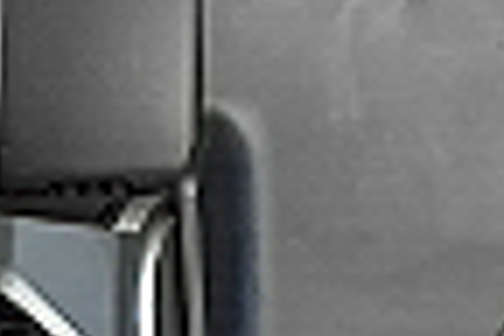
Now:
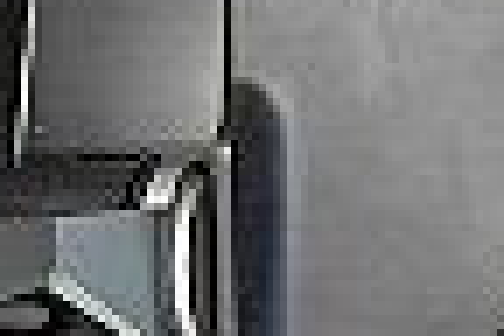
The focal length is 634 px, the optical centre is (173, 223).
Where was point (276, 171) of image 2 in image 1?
[248, 205]
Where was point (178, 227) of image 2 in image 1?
[143, 268]
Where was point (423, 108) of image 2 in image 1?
[397, 140]
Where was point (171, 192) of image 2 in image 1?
[139, 235]
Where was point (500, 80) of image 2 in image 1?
[476, 111]
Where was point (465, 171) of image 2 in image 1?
[440, 206]
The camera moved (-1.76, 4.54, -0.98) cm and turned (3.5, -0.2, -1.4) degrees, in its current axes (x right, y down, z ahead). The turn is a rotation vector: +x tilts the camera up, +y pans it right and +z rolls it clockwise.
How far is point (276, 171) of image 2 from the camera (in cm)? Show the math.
Same point in image 1: (248, 205)
Lens distortion: small
Corrected for the turn = (248, 205) rotated by (-3.5, 0.2, 1.4) degrees = (250, 246)
Disparity in y = 246 - 171 = 75 px
Pixels from centre = 246 - 223 = 23 px
Depth = (focal length * move down - pixels from centre * move ahead) / disparity = (634 * 4.54 - 23 * (-0.98)) / 75 = (2878.36 - (-22.54)) / 75 = 2900.9 / 75 = 38.7 cm
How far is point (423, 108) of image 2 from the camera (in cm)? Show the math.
Same point in image 1: (397, 140)
Lens distortion: small
Corrected for the turn = (397, 140) rotated by (-3.5, 0.2, 1.4) degrees = (400, 185)
Disparity in y = 185 - 108 = 77 px
Pixels from centre = 185 - 223 = -38 px
Depth = (focal length * move down - pixels from centre * move ahead) / disparity = (634 * 4.54 - (-38) * (-0.98)) / 77 = (2878.36 - 37.24) / 77 = 2841.12 / 77 = 36.9 cm
